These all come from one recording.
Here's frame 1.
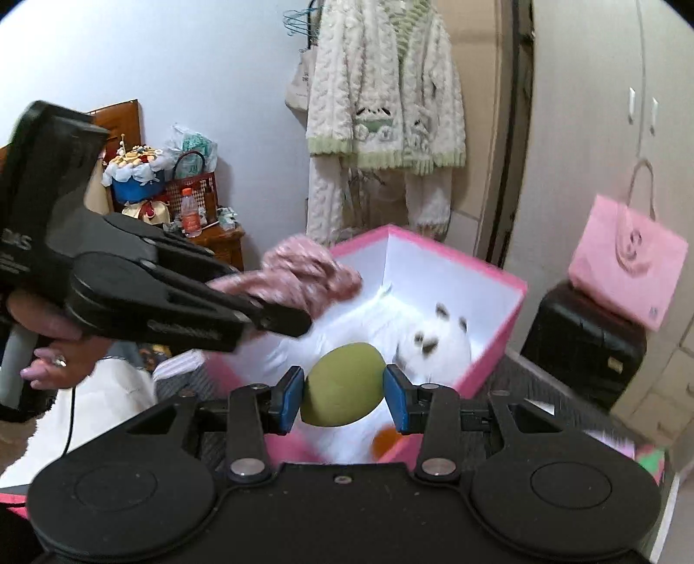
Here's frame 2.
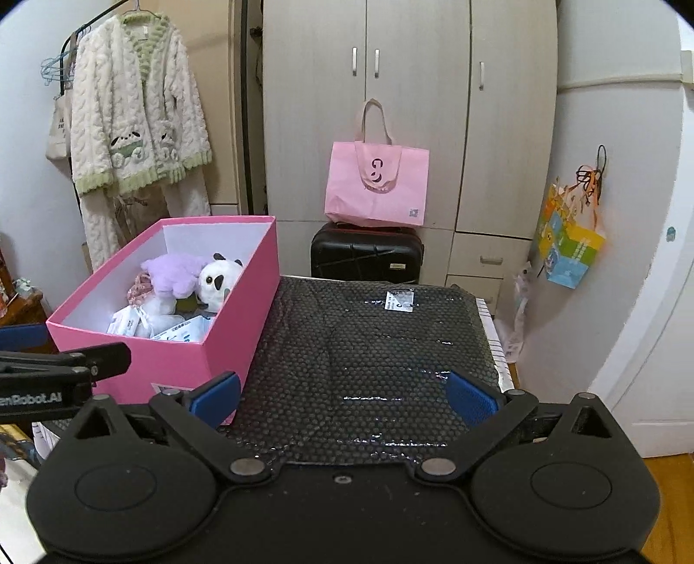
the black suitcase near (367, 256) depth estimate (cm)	99
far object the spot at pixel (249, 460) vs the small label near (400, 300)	small label near (400, 300)
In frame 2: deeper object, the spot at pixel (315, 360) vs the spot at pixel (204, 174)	spot at pixel (204, 174)
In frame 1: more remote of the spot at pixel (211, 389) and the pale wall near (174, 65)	pale wall near (174, 65)
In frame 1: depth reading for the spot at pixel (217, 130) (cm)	118
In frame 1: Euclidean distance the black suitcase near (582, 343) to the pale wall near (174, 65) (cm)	170
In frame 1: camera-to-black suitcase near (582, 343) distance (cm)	67
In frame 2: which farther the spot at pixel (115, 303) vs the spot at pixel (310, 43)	spot at pixel (310, 43)
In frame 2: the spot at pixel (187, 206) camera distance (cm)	119
